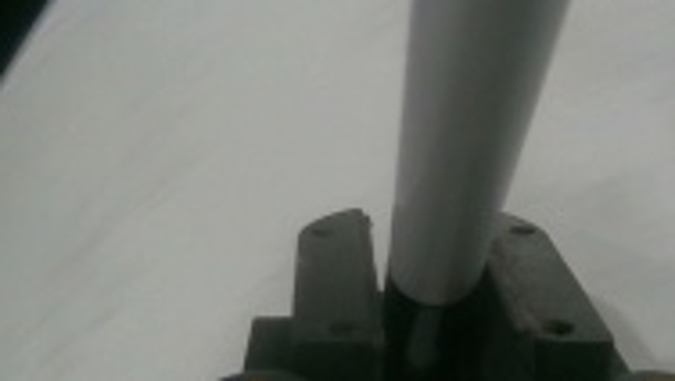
[request] i need the depth for the spot at pixel x=149, y=260
Give it in millimeters.
[reply] 163
[request] Where along the depth axis is the spot at pixel x=159, y=332, counting from the camera? Give it in millimeters.
[reply] 153
[request] Compute the depth of the spot at pixel x=619, y=285 in camera coordinates. Give it in millimeters.
[reply] 109
